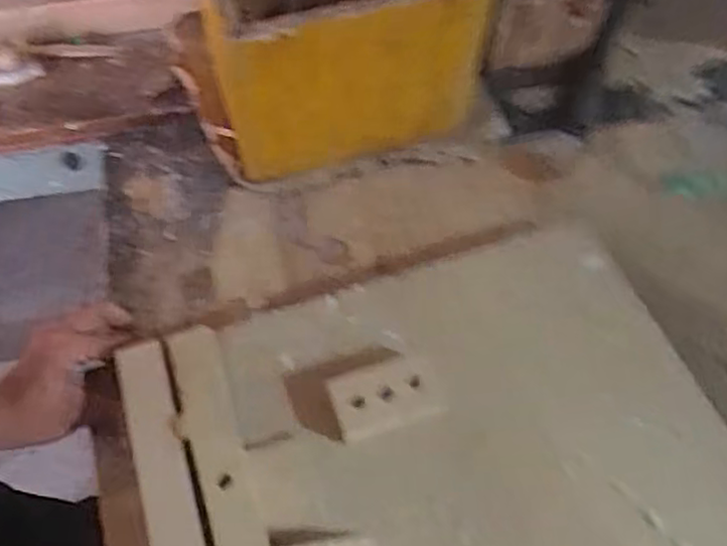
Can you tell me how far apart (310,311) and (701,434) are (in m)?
0.28

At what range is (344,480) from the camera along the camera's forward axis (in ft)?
1.53

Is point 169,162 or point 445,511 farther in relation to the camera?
point 169,162

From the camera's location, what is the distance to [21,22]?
0.68 m

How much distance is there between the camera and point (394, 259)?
1.995ft

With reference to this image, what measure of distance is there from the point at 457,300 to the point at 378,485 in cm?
14.3

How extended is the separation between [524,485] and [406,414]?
85 millimetres

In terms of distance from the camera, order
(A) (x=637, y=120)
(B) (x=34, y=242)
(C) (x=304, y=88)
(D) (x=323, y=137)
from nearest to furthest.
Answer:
1. (C) (x=304, y=88)
2. (D) (x=323, y=137)
3. (A) (x=637, y=120)
4. (B) (x=34, y=242)

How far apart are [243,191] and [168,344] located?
0.21m

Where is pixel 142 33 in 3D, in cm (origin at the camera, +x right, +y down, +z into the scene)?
(-23.7, -25.8, 70.7)

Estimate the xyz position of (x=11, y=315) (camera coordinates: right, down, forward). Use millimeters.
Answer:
(-783, 97, 1466)

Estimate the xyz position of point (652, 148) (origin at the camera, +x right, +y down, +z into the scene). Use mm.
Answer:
(263, -116, 669)

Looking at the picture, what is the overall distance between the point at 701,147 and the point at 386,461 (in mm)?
422

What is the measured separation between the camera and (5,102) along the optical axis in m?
0.68

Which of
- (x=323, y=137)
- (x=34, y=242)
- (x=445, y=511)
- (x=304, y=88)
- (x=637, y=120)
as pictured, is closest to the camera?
(x=445, y=511)

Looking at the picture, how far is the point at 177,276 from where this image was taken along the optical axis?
57.6cm

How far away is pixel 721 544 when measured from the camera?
0.48 m

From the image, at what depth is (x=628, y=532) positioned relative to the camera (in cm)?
47.2

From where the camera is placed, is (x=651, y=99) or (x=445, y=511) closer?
(x=445, y=511)

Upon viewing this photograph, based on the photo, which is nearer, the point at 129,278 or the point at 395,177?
the point at 129,278

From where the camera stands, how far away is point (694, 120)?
68.3 centimetres

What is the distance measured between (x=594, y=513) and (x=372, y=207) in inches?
11.44

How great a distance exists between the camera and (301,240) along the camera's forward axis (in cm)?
59.4
